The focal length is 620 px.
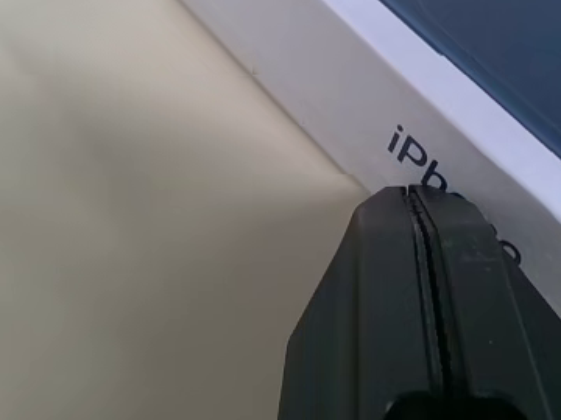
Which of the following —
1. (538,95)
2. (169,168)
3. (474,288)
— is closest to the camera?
(474,288)

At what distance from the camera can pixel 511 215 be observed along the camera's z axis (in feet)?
0.27

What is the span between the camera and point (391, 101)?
0.09 m

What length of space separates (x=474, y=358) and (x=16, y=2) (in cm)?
11.0

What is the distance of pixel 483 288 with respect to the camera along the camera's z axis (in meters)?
0.07

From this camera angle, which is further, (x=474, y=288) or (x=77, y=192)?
(x=77, y=192)

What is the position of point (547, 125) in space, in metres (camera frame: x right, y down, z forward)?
(0.039, -0.012, 0.085)

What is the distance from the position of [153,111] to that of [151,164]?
0.48 inches

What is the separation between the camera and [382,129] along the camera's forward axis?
9.6cm

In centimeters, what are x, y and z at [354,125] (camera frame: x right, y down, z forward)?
(1.2, -1.4, 10.1)

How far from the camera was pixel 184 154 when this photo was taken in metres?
0.11

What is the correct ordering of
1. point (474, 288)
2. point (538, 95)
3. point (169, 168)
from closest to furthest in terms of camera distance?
point (474, 288) < point (538, 95) < point (169, 168)

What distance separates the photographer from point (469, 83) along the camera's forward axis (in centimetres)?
8.8

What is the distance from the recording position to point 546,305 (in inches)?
2.64

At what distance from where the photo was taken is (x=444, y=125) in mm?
85

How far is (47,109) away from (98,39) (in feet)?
0.06

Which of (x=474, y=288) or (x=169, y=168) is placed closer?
(x=474, y=288)

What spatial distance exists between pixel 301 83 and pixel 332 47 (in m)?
0.01

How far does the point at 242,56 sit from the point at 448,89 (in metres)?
0.05

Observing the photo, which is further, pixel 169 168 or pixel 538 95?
pixel 169 168

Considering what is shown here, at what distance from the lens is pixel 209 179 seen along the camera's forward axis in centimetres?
11.0

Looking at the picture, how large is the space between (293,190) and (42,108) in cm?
4.7

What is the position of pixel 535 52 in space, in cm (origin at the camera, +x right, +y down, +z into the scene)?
(4.1, -2.5, 9.3)
